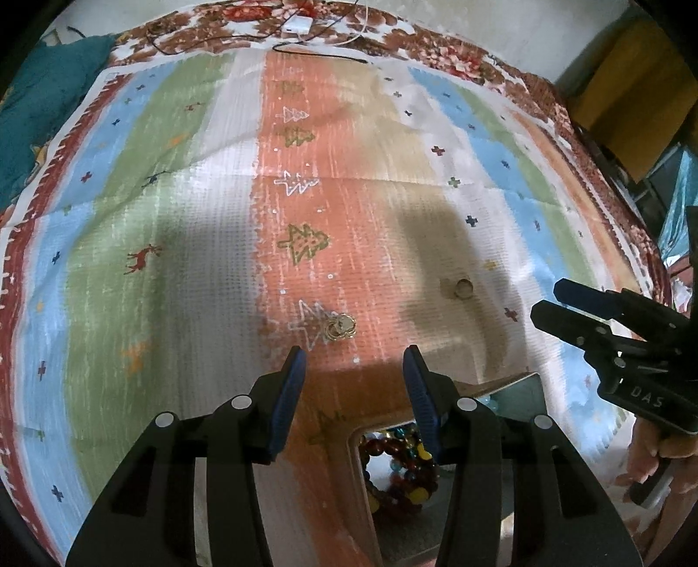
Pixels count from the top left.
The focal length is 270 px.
In camera coordinates, point x=234, y=324 has a depth of 17.6 cm.
Point x=164, y=257 appears at a camera distance of 17.8 cm.
The distance between the lens and point x=447, y=213 is 27.8 cm.
Between point x=135, y=253 and point x=473, y=229, the lens is nearest to point x=135, y=253.
Straight-line distance, point x=261, y=186 to point x=234, y=324: 13.2 cm.
